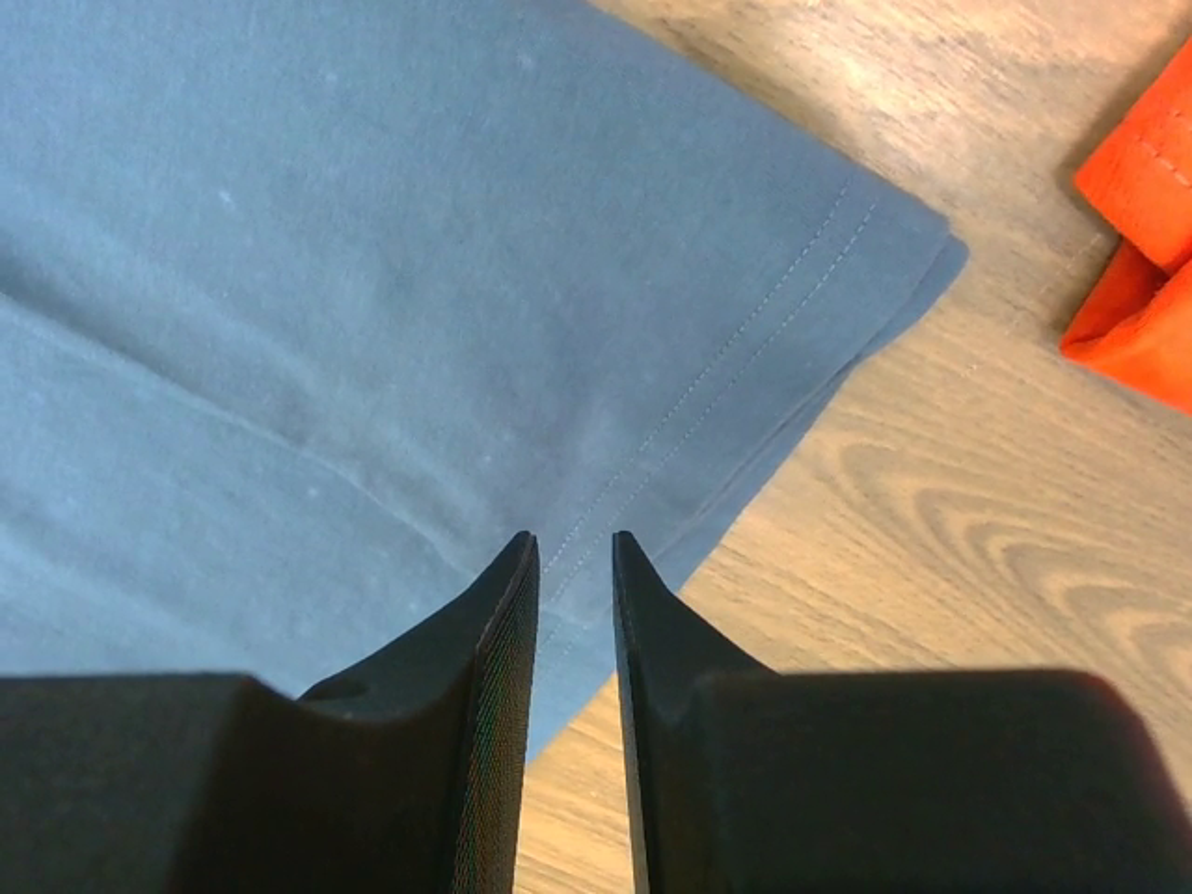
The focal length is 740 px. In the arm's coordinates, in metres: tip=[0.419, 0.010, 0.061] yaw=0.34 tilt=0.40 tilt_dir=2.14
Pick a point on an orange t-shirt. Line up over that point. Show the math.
Orange t-shirt: at (1140, 261)
Spot straight below the gripper: (594, 455)
Error right in the image ≈ 0.108 m
Error up in the image ≈ 0.052 m
Image right, in the arm's axes = (cos(yaw), sin(yaw)) = (cos(0.34), sin(0.34)) = (0.943, 0.333)
Image up, in the arm's axes = (-sin(yaw), cos(yaw)) = (-0.333, 0.943)
Move = error right × image right + error up × image up = 0.108 × (0.943, 0.333) + 0.052 × (-0.333, 0.943) = (0.085, 0.085) m
New position = tip + move = (0.419, 0.010) + (0.085, 0.085) = (0.504, 0.095) m
Length of the move = √(0.085² + 0.085²) = 0.120 m
Lined up before the move (within 0.02 m)? 0.120 ≥ 0.02, so no
